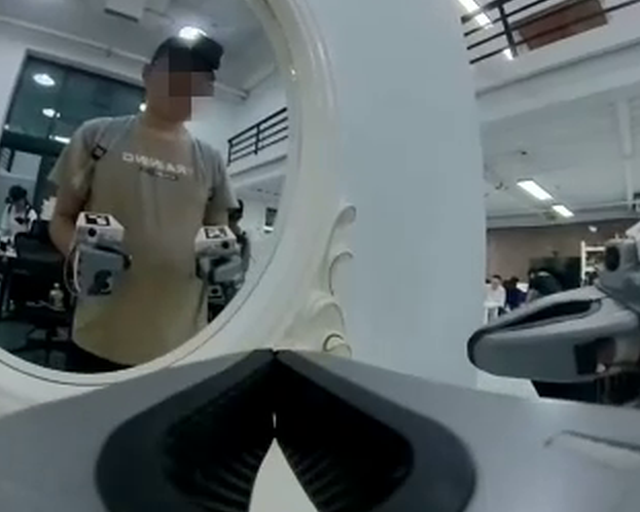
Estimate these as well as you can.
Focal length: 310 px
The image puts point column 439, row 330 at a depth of 67.6 cm.
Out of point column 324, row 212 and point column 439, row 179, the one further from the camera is point column 439, row 179.
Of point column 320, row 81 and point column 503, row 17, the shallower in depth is point column 320, row 81.
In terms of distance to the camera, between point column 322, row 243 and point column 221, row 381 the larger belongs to point column 322, row 243.
